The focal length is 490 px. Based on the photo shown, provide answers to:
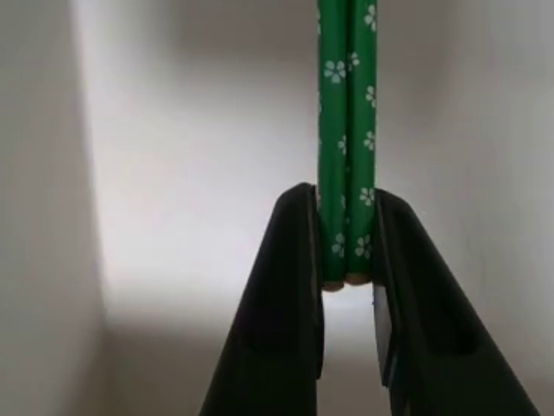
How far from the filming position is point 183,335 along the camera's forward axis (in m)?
0.214

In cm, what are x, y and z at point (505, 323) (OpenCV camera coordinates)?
(9.6, 4.8, 19.9)

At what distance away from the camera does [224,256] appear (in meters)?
0.197

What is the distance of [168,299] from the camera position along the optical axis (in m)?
0.209

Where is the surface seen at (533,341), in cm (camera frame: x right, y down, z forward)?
(10.9, 5.7, 20.0)

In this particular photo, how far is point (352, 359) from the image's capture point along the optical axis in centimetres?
19.6

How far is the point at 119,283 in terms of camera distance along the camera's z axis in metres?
0.207

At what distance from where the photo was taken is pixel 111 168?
0.619ft

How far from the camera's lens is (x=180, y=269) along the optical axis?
0.203 m

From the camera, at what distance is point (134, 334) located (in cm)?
21.6

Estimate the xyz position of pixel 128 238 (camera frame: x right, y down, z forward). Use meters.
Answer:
(-0.059, 0.012, 0.200)

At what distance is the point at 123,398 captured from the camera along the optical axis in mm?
226
